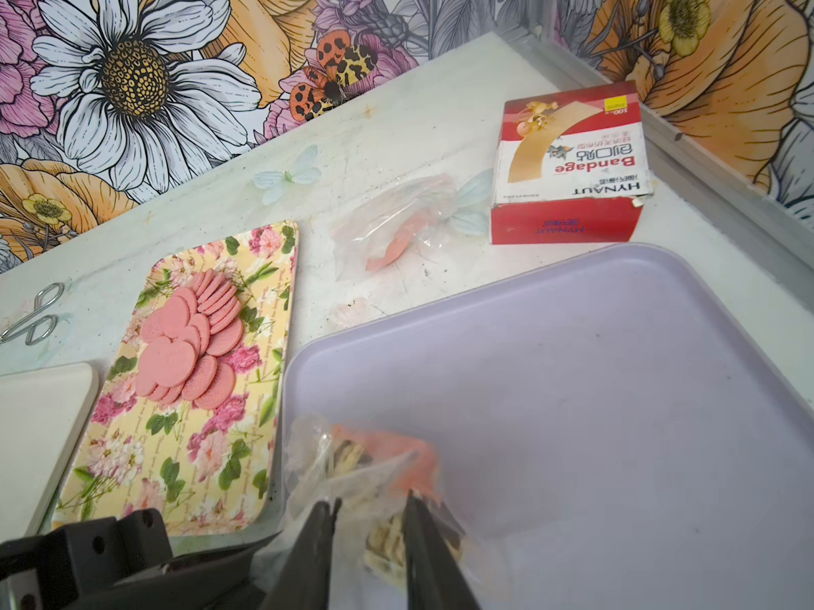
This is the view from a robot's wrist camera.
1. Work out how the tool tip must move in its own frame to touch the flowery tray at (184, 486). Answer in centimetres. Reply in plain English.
In gripper coordinates, the offset from the fingertips to the flowery tray at (184, 486) is 15.2cm left, 15.2cm down and 13.0cm forward.
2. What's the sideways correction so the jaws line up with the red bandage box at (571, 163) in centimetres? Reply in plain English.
Roughly 16.1cm right for the red bandage box at (571, 163).
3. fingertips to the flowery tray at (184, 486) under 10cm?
No.
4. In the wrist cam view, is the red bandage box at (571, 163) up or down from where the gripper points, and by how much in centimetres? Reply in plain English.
Should be 7.0cm up.
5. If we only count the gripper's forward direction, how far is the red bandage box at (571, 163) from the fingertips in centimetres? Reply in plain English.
Roughly 23.7cm.
